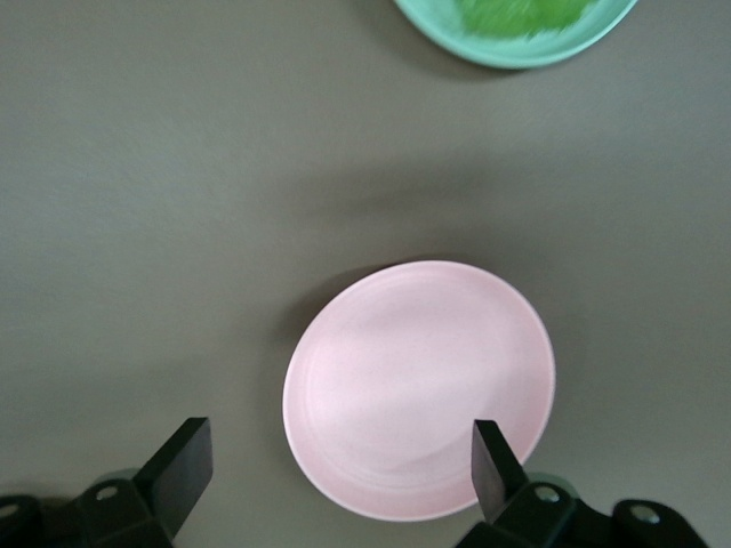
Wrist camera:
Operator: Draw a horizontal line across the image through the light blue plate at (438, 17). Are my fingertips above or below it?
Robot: Below
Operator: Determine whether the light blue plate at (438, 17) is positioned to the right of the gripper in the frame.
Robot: Yes
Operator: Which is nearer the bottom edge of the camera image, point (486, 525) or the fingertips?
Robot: Point (486, 525)
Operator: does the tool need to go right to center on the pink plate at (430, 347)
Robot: Yes
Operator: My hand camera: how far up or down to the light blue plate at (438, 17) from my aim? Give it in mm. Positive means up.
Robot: 215
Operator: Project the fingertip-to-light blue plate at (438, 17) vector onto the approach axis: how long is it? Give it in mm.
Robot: 130
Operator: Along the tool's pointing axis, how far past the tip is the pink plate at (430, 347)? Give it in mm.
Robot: 170
